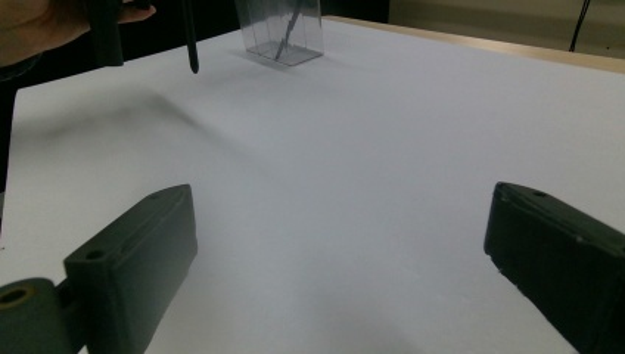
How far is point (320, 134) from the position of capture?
27.8 cm

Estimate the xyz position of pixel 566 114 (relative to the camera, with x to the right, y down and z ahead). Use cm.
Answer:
(20.7, -5.1, 25.6)

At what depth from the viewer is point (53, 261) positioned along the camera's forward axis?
0.661 ft

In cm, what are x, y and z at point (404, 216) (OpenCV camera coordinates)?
(5.7, 2.3, 19.4)

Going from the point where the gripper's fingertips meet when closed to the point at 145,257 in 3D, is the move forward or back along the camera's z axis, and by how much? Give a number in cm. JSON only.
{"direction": "back", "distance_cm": 5.2}

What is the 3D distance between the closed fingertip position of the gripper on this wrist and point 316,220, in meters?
0.091

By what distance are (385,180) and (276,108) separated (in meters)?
0.156

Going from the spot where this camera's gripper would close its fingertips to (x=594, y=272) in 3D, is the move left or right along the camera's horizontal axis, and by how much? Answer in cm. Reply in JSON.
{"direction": "right", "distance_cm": 4.5}

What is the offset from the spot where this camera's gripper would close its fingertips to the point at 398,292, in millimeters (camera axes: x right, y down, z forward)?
(34, 48, 44)

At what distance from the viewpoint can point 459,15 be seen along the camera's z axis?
4.558 ft

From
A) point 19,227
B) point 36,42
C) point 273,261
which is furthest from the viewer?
point 36,42

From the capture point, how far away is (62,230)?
223 mm

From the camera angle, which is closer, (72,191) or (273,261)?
(273,261)

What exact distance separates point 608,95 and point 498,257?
0.948 ft

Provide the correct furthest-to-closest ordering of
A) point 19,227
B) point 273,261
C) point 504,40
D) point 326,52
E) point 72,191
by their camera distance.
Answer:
1. point 504,40
2. point 326,52
3. point 72,191
4. point 19,227
5. point 273,261

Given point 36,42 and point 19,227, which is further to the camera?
point 36,42

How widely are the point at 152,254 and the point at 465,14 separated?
1645mm

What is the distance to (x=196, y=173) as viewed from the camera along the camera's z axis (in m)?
0.256

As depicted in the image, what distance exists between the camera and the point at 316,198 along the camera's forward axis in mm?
216

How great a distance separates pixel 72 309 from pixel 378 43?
0.465m

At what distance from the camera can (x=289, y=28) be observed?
397mm

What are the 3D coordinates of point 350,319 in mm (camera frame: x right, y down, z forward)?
(18, 66, 149)

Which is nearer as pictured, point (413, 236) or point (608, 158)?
point (413, 236)

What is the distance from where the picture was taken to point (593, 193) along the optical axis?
18.8 centimetres

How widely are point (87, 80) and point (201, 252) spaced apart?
43.2 centimetres

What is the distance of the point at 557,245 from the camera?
0.219ft

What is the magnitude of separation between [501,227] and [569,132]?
21.6cm
